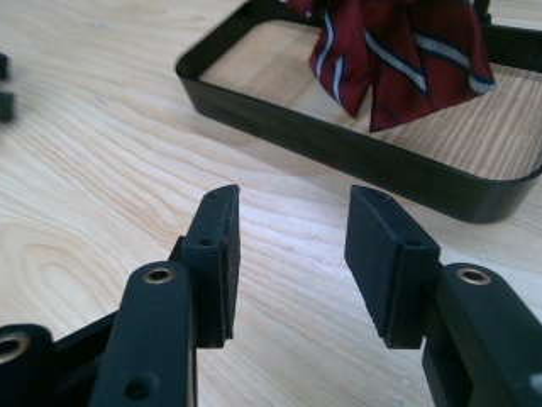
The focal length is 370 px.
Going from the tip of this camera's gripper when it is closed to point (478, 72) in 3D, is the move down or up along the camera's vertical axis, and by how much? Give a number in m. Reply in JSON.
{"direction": "up", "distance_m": 0.045}

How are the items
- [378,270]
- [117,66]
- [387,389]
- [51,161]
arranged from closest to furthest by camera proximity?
[378,270] < [387,389] < [51,161] < [117,66]

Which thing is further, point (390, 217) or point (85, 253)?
point (85, 253)

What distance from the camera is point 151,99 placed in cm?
26.2

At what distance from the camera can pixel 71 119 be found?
269 mm

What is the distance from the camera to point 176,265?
7.3 cm

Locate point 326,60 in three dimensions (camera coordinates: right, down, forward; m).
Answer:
(0.031, -0.081, 0.208)

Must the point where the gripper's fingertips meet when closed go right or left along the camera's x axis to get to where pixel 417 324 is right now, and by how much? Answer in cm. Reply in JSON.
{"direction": "right", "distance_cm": 2.5}

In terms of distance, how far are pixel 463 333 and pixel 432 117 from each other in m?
0.151

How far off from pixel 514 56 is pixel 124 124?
23.5cm

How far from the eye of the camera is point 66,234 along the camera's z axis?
0.668 feet

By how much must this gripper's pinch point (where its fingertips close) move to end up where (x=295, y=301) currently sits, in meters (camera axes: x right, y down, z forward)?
(0.004, 0.035, 0.045)

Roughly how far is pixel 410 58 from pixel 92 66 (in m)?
0.272

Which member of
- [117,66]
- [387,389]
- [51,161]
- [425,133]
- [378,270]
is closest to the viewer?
[378,270]

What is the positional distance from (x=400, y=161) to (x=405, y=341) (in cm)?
9.2

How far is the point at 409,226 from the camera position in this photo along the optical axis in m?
0.081

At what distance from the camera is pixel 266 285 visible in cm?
16.4

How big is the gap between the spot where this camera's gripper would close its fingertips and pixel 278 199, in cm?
7.7

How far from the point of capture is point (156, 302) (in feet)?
0.204

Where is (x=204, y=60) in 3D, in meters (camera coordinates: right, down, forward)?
(-0.044, -0.094, 0.241)

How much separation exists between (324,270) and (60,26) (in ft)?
1.245

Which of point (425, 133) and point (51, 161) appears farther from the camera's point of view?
point (51, 161)

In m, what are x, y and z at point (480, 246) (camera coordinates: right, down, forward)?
(0.087, 0.018, 0.154)

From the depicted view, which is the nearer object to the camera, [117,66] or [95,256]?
[95,256]

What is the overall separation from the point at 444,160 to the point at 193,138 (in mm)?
142

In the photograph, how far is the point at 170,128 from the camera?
0.239 m

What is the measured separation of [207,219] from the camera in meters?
0.085
